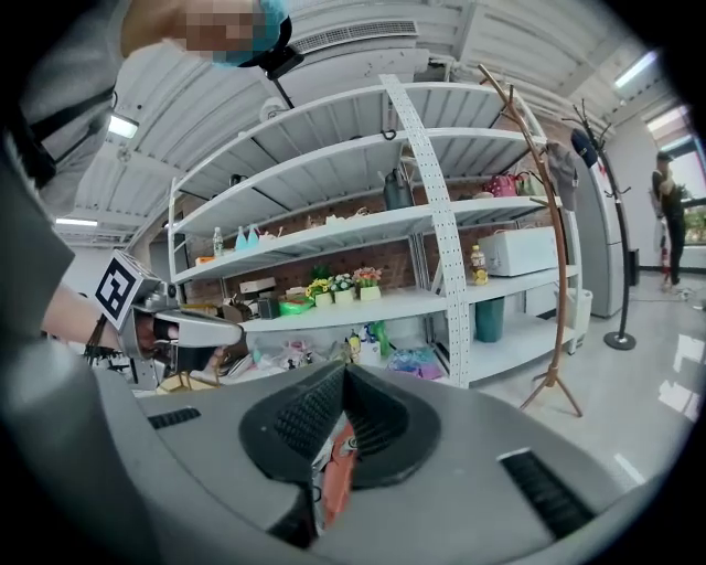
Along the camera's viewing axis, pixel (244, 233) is 153 cm out.
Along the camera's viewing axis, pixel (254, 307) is 103 cm out.
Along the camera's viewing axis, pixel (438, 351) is 111 cm out.
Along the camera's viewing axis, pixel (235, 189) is 83 cm out.
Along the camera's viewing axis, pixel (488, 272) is 91 cm out.
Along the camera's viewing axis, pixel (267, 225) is 150 cm out.
